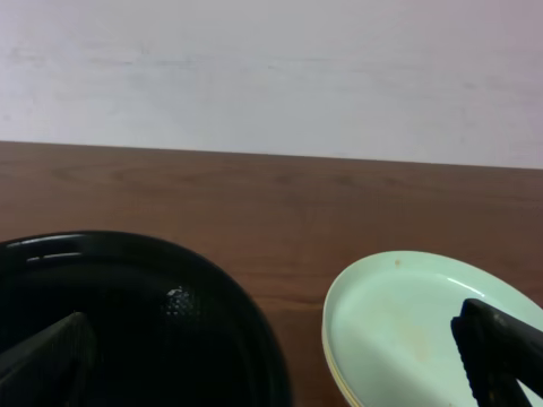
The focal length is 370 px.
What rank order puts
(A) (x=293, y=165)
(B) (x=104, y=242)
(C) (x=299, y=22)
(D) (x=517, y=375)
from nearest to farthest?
(D) (x=517, y=375)
(B) (x=104, y=242)
(C) (x=299, y=22)
(A) (x=293, y=165)

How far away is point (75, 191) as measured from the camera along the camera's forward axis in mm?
483

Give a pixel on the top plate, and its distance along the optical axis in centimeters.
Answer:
[415, 329], 31.0 centimeters

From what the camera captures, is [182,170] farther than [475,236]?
Yes

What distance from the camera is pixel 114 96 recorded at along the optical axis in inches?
22.52

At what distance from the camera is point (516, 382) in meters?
0.080

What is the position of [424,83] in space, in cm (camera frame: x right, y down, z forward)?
(23.3, -18.3, 55.8)

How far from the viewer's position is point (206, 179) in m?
0.534

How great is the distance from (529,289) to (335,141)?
0.342 meters

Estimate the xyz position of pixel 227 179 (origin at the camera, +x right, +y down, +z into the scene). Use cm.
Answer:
(-6.4, -3.6, 53.7)

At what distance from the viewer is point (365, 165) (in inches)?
23.67

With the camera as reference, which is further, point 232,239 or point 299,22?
point 299,22

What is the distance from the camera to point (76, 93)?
0.571 metres

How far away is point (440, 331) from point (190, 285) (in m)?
0.219

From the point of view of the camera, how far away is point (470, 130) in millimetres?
598

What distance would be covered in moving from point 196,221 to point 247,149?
8.41 inches

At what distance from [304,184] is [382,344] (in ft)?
0.911

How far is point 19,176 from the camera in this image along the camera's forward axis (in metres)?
0.512
